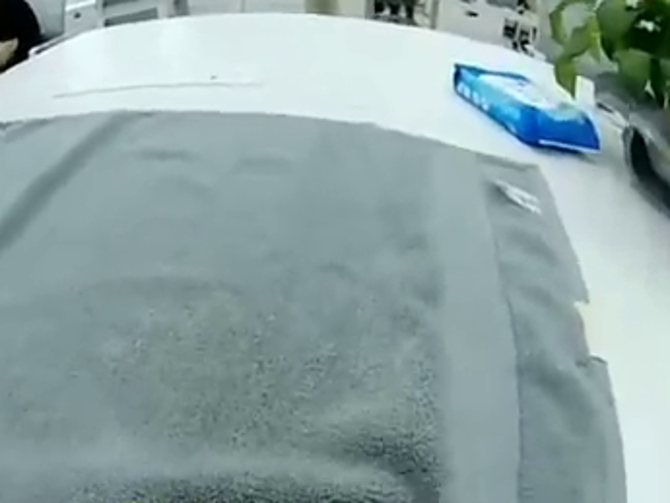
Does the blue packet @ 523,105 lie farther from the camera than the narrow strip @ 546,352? Yep
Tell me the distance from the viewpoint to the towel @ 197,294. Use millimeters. Roughly 184 mm from the viewpoint.
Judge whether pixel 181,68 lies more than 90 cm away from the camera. Nope
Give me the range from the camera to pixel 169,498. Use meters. About 0.112 m.
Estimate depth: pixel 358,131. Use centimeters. Depth: 34.0 cm.
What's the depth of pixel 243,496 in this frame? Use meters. Pixel 243,496 sits about 0.117 m away.
